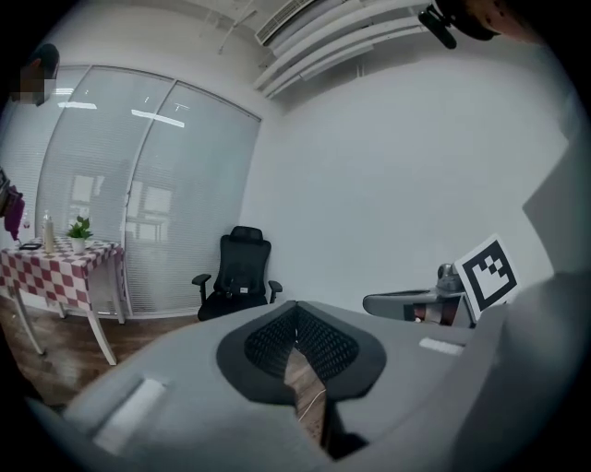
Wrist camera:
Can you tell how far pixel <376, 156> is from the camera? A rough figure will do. About 83 centimetres
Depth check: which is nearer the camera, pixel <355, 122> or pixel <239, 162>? Pixel <355, 122>
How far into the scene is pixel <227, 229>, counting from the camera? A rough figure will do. About 142 centimetres
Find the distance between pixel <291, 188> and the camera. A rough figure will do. About 134 centimetres
